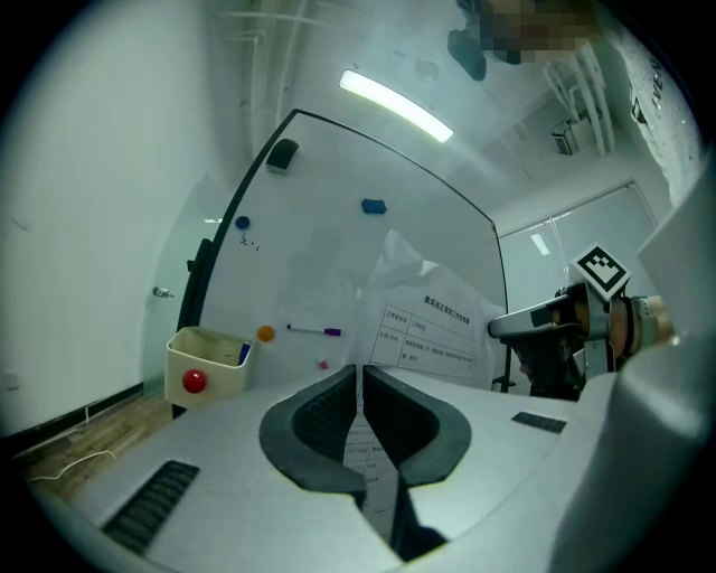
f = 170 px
**Question:** What's the z-distance of the spot at pixel <405, 197> from the camera (cm)? A rough figure will do. Format: JSON
**Answer:** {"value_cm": 56}

**Question:** the depth at the spot at pixel <255, 157> (cm)? A rough figure will do. Format: JSON
**Answer:** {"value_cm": 40}

**Question:** Quick one: depth of the spot at pixel <261, 378> (cm)? A rough figure will do. Format: JSON
**Answer:** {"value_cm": 29}

